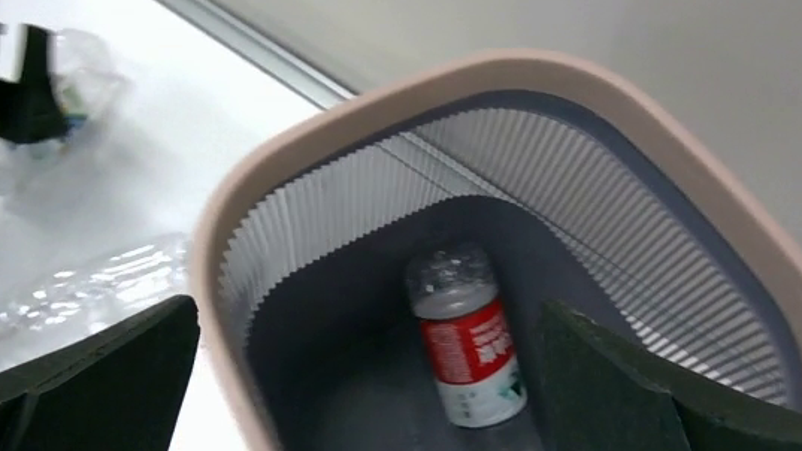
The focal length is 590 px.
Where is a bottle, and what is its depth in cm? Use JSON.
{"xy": [451, 282], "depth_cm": 41.0}
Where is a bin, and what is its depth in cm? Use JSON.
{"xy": [530, 156], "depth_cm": 35.2}
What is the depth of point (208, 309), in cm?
24.0
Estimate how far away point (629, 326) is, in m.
0.36
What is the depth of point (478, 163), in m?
0.36
